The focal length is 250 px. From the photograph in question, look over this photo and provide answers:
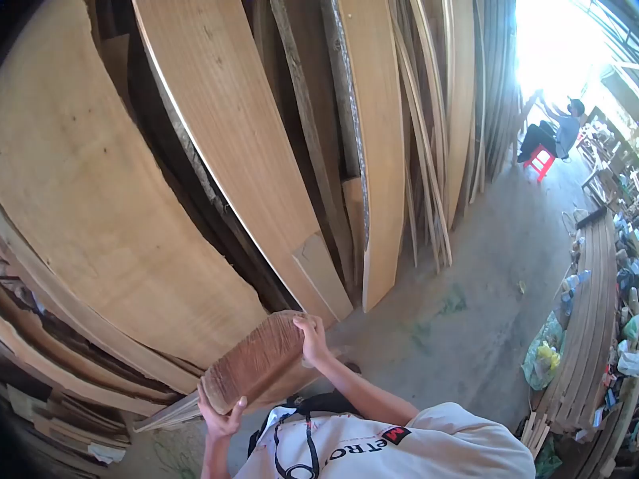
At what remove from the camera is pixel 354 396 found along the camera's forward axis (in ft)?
1.291

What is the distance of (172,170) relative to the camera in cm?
69.6

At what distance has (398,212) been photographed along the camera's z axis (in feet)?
3.667

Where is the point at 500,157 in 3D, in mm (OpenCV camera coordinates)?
(1973, -914, 2053)

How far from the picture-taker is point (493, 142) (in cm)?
183.4

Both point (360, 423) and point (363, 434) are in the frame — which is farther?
point (360, 423)

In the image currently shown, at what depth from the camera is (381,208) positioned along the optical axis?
996 millimetres

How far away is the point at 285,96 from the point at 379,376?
1.532m

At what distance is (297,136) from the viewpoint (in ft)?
2.334

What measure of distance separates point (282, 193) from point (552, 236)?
8.579 feet

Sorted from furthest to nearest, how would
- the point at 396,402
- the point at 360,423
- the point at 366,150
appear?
the point at 366,150, the point at 396,402, the point at 360,423

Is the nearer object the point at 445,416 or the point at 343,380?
the point at 445,416

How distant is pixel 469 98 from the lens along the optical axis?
1.040 metres

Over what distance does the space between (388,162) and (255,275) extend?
0.748 metres

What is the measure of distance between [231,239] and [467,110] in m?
1.418

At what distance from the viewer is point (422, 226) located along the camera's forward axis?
5.661ft

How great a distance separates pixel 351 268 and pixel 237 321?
69.3 centimetres

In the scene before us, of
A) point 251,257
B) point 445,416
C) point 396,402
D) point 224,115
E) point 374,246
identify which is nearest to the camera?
point 445,416

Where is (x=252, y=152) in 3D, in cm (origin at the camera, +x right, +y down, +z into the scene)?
(-18.1, -22.8, 60.6)

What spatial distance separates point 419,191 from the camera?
162.0 cm

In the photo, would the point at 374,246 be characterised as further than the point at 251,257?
Yes

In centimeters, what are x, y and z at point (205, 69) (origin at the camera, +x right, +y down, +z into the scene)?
(-26.5, -38.0, 41.2)

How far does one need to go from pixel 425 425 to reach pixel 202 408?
0.385 metres
